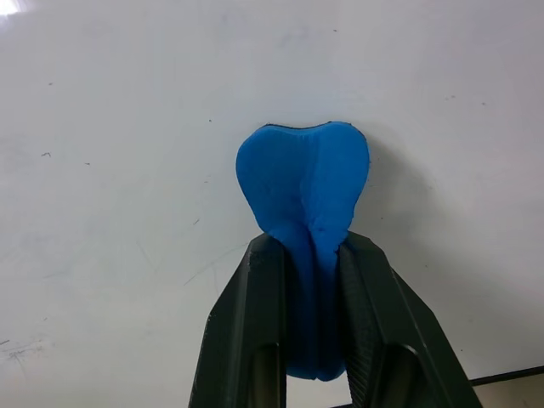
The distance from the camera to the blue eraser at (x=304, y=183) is 9 cm.
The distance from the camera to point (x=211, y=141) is 10 cm.
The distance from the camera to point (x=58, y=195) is 12 cm.
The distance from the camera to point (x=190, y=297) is 14 cm.
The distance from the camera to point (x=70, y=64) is 10 cm.
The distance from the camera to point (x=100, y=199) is 12 cm.
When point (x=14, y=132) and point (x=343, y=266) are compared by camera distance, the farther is point (x=14, y=132).
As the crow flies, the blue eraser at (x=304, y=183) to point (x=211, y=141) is 4 cm.
